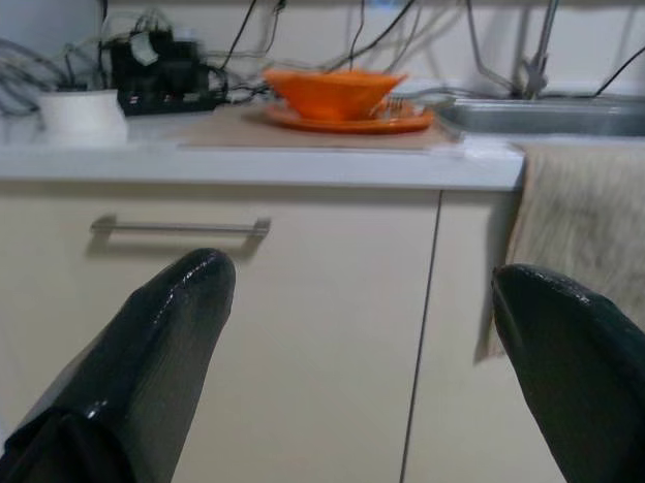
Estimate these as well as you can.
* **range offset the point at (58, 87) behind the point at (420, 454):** 13.0 cm
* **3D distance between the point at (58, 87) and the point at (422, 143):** 68.9 cm
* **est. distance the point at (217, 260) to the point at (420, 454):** 64.1 cm
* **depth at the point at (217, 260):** 9.5 cm
